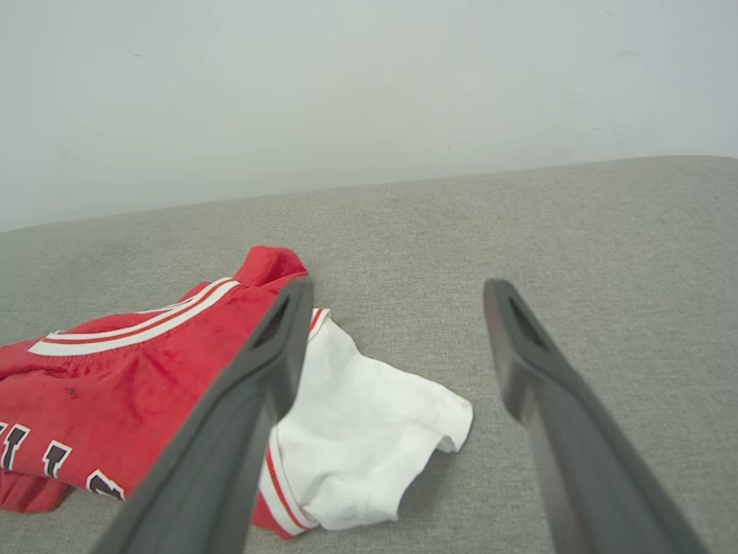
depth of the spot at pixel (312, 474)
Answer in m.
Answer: The depth is 0.199 m.
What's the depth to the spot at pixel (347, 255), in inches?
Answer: The depth is 14.9 in.
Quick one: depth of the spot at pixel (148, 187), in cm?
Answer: Around 72.5 cm.
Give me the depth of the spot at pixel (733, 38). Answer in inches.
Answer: Roughly 19.1 in from the viewpoint.
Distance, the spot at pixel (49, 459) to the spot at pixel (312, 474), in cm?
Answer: Close to 14.8 cm.
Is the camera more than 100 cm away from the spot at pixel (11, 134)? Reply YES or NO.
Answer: NO.
